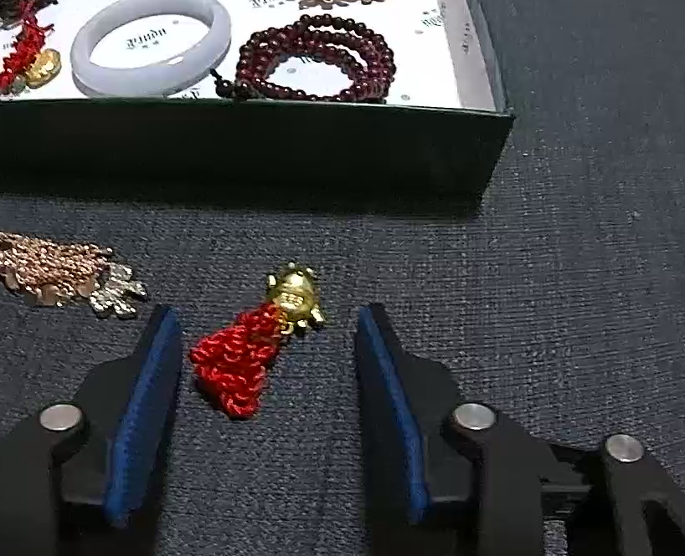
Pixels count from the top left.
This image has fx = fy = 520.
the surface at (277, 400) depth: 0.124 m
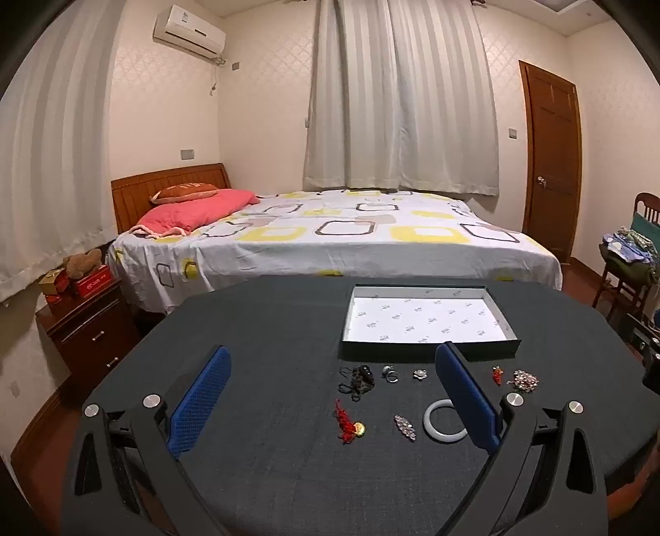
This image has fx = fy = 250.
the surface at (158, 272) depth: 0.912 m
